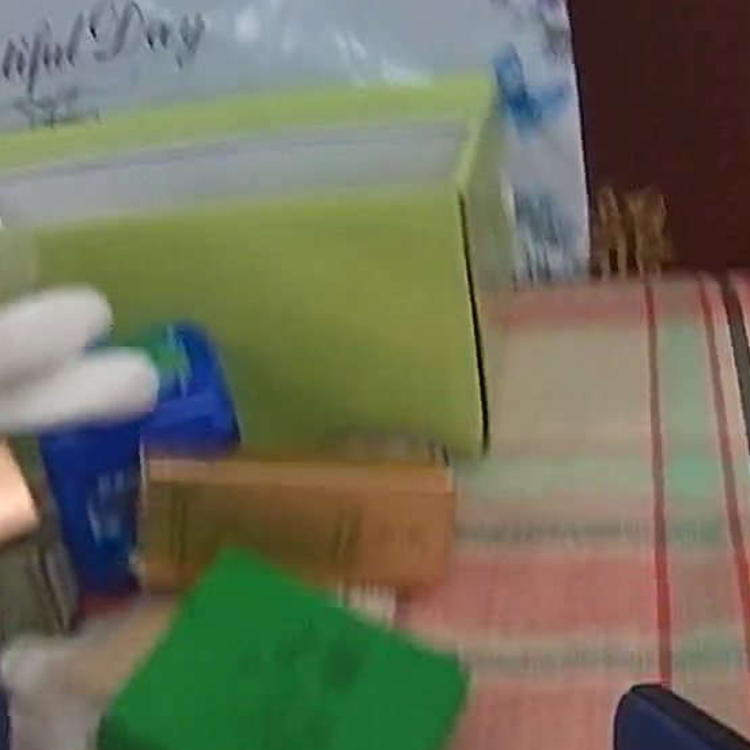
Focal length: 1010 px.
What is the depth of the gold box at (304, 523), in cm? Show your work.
Actual size ≈ 8.1 cm
Endpoints: (139, 522), (453, 524)
Size in pixels = √((453 − 139)² + (524 − 522)²) = 314 px
Distance from the camera = focal length × actual size ÷ size in pixels = 1010 × 8.1 ÷ 314 = 26.1 cm
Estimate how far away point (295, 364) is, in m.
0.307
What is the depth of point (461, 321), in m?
0.288
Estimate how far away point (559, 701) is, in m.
0.230
